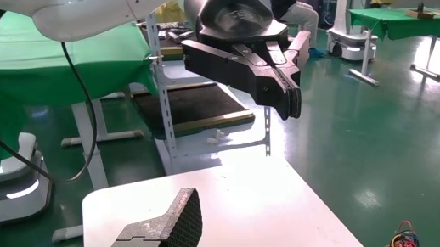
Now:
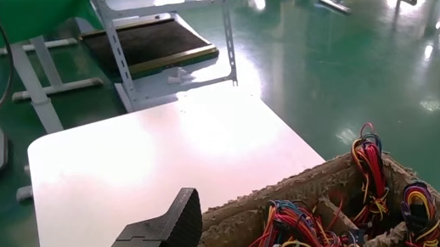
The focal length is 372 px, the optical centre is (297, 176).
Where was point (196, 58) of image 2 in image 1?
[234, 121]
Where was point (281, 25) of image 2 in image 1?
[311, 92]
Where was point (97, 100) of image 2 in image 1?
[136, 151]
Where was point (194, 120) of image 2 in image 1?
[234, 187]
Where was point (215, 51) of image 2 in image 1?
[252, 116]
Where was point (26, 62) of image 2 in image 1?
[85, 116]
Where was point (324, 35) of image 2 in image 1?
[352, 104]
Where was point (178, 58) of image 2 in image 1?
[218, 120]
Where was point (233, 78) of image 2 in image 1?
[266, 143]
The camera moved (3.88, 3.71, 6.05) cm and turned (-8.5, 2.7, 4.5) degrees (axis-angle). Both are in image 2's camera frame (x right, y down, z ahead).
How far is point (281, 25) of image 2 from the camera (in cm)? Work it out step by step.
Match in image 1: (311, 92)
Lens distortion: small
Corrected for the turn = (311, 92) rotated by (8.5, -2.7, -4.5) degrees = (285, 31)
Disparity in y = 31 - 25 = 6 px, too small to triangulate
Depth by eye: about 317.1 cm
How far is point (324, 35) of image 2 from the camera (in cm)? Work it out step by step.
Match in image 1: (352, 104)
Lens distortion: small
Corrected for the turn = (352, 104) rotated by (8.5, -2.7, -4.5) degrees = (328, 42)
Disparity in y = 42 - 35 = 7 px, too small to triangulate
Depth by eye: about 299.7 cm
